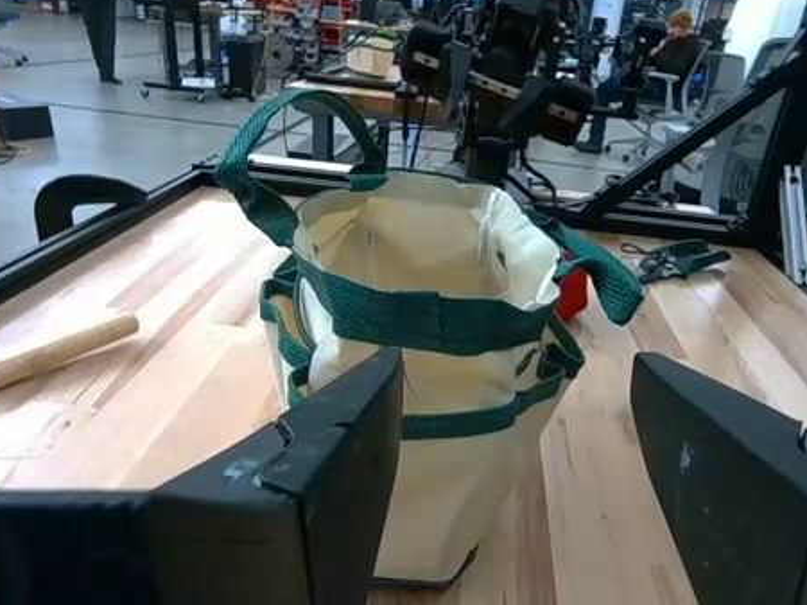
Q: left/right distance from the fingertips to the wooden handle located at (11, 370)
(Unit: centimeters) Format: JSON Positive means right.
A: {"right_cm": -29.7}
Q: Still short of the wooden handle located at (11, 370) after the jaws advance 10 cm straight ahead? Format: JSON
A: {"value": true}
